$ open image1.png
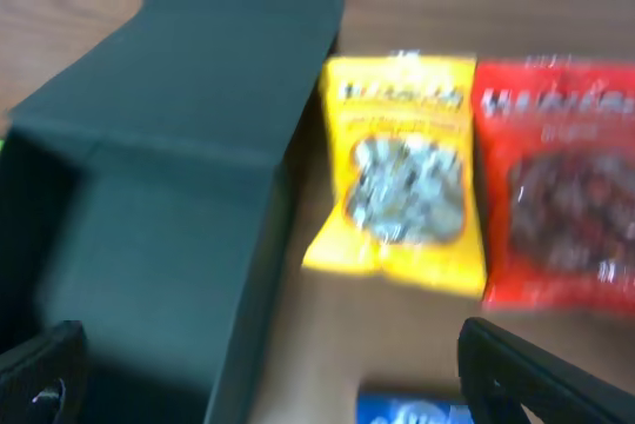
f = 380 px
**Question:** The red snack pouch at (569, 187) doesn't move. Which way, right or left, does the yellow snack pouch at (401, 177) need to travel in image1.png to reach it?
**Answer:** right

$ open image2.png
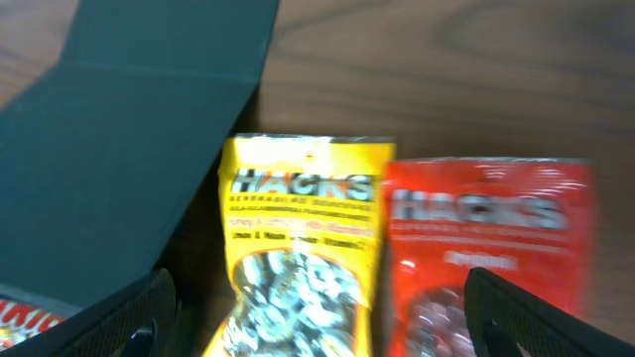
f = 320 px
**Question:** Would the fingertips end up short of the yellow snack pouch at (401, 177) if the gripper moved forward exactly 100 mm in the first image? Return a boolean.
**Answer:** true

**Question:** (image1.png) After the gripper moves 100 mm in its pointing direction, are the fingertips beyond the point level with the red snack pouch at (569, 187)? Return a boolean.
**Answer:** false

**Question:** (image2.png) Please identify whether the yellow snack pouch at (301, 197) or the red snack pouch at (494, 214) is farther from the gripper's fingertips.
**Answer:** the red snack pouch

